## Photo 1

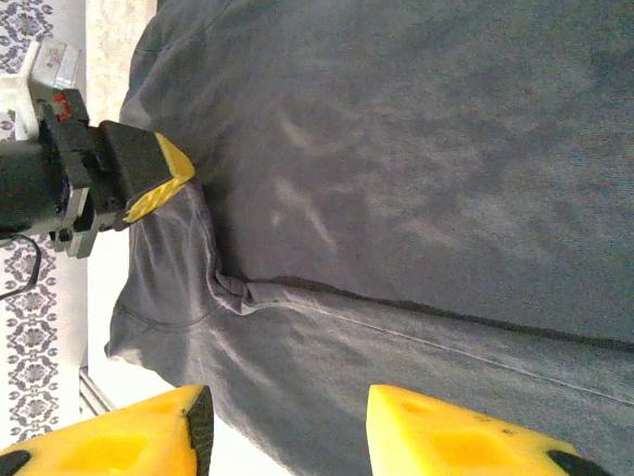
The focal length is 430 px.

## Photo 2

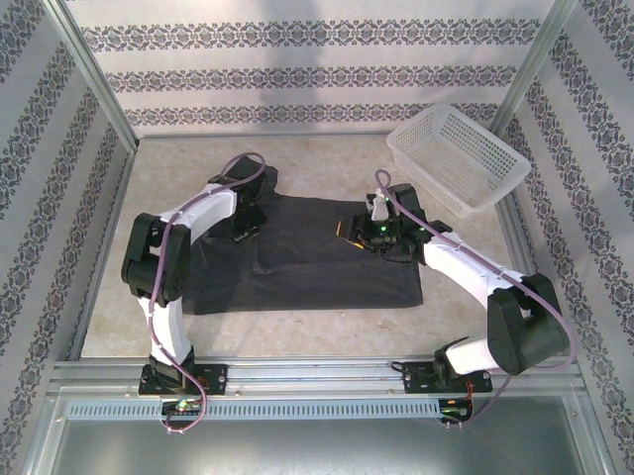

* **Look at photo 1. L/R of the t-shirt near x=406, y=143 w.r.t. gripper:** Right
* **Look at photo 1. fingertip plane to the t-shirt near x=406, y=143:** 15 cm
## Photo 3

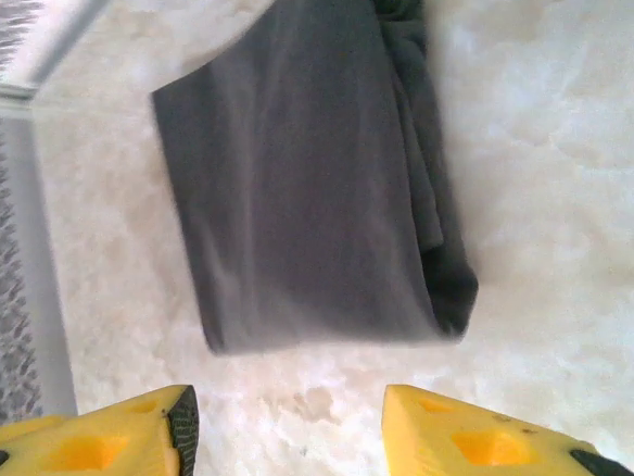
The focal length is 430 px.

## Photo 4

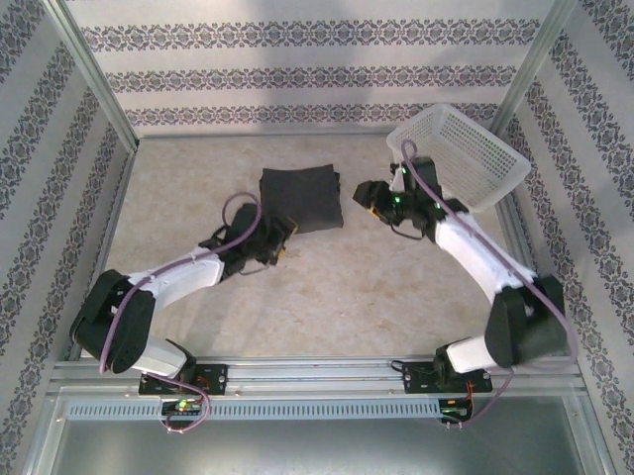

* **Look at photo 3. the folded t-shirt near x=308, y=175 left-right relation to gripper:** Right
